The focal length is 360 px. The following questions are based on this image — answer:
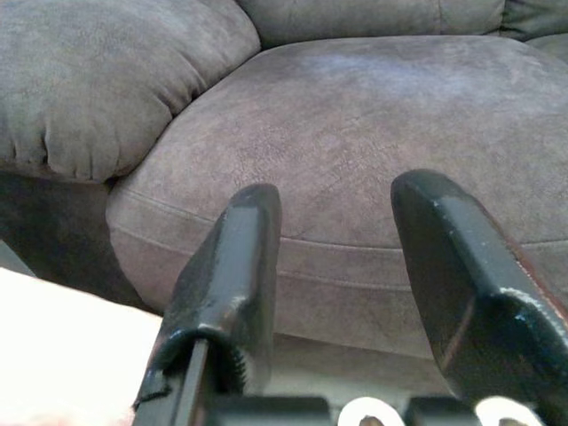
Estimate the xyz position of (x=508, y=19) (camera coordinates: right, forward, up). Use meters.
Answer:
(0.392, 0.624, 0.328)

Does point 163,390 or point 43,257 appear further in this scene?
point 43,257

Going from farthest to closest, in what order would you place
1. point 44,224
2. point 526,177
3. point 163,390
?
point 44,224 → point 526,177 → point 163,390

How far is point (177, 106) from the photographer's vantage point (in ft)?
1.420

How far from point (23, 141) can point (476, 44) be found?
1.823 feet

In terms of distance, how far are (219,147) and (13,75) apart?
0.597ft

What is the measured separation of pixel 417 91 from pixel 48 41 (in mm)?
367

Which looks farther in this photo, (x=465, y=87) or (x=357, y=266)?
(x=465, y=87)

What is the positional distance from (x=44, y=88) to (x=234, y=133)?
17.1 cm

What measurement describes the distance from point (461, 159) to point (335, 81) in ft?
0.579

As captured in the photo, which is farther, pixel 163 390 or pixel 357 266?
pixel 357 266

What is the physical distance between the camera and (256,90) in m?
0.434

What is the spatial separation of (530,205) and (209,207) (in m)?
0.275

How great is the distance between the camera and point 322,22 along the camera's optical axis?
0.650 meters

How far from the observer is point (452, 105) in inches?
13.99

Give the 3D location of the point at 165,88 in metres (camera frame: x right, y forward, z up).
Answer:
(-0.137, 0.413, 0.137)

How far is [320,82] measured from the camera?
423 mm

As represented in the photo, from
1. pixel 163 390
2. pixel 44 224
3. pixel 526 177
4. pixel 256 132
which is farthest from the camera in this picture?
pixel 44 224

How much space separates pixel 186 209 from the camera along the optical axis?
1.130 ft

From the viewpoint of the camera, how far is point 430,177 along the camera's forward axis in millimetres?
83

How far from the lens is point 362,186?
31.6 cm

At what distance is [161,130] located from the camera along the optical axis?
0.401m

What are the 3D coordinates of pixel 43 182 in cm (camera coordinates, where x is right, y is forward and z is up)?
(-25.0, 37.1, 2.6)
